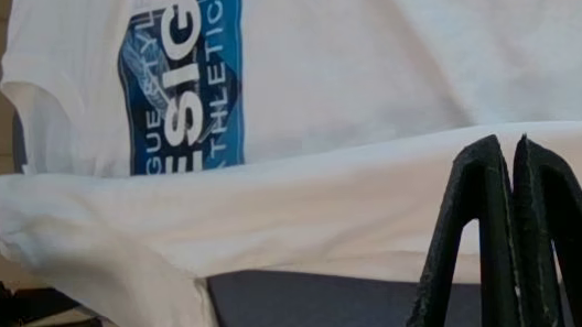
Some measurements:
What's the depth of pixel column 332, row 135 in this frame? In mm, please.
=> About 412 millimeters.
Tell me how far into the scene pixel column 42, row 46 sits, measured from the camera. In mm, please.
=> About 672 millimeters.
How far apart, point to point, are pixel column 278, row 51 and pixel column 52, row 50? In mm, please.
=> About 285 millimeters.
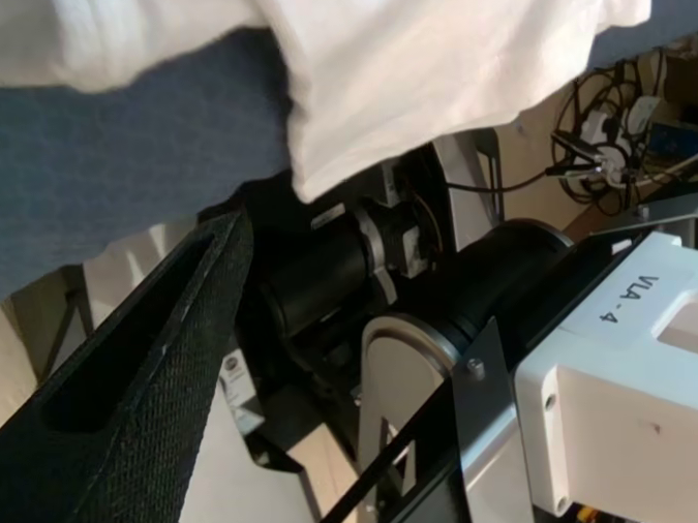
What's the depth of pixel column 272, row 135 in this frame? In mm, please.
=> About 205 millimeters.
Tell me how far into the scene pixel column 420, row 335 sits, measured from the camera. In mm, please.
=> About 488 millimeters.
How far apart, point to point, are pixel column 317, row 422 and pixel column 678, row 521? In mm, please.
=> About 481 millimeters.
